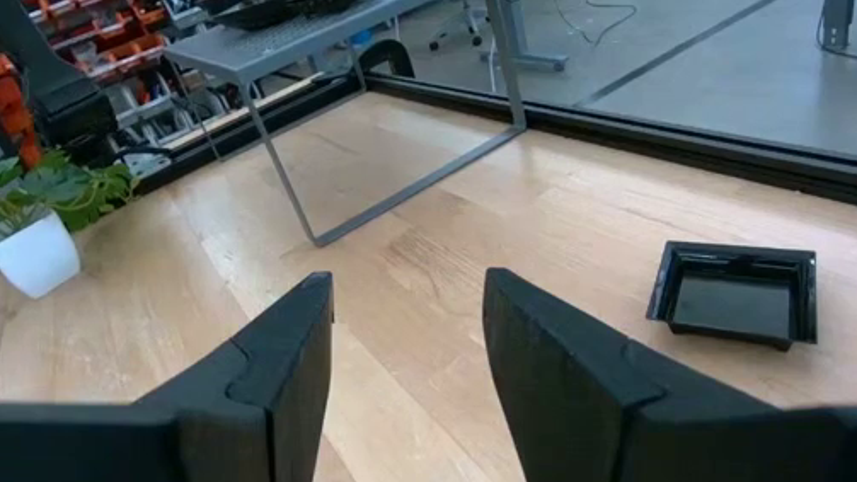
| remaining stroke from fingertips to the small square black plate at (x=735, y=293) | 137 millimetres. |
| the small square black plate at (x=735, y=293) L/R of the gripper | Right. |
